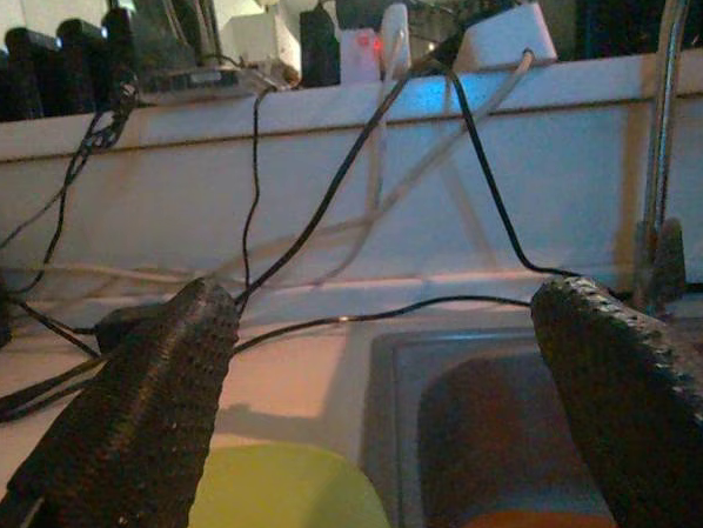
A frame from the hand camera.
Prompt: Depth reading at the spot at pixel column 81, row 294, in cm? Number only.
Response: 52.8

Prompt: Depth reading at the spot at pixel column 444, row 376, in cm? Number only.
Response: 38.7

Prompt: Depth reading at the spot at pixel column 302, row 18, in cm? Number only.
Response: 49.2

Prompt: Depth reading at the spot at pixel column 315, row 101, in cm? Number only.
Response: 44.9

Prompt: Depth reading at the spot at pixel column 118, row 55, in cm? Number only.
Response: 46.4

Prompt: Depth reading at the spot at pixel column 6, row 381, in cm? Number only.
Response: 42.8

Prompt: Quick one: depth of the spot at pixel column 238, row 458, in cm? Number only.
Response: 27.6

